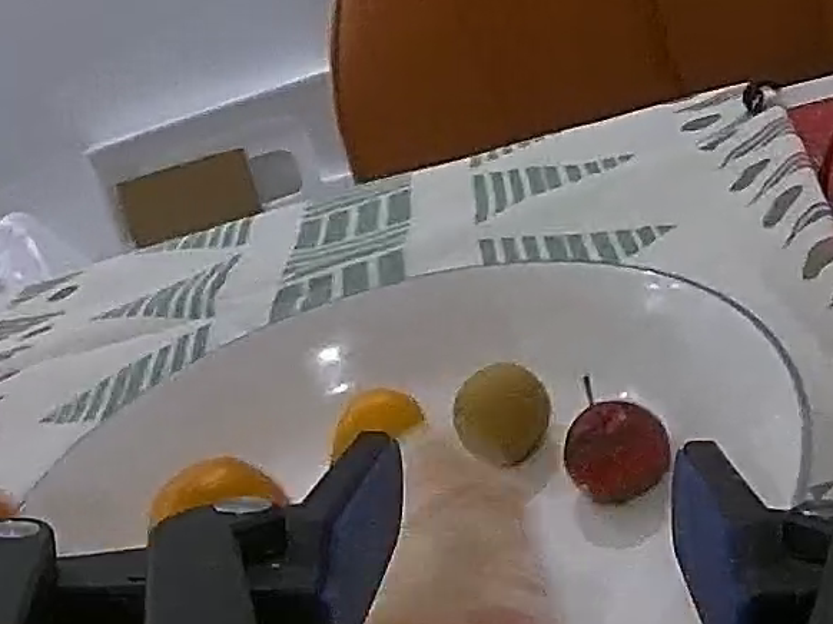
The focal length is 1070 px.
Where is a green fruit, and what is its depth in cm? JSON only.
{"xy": [504, 405], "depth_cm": 27.5}
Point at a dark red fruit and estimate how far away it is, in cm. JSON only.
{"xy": [616, 444], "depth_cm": 24.8}
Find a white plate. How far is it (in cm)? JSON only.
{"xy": [663, 341], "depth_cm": 26.9}
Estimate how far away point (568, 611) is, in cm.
22.3
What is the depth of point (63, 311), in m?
0.495
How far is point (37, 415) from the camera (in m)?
0.389
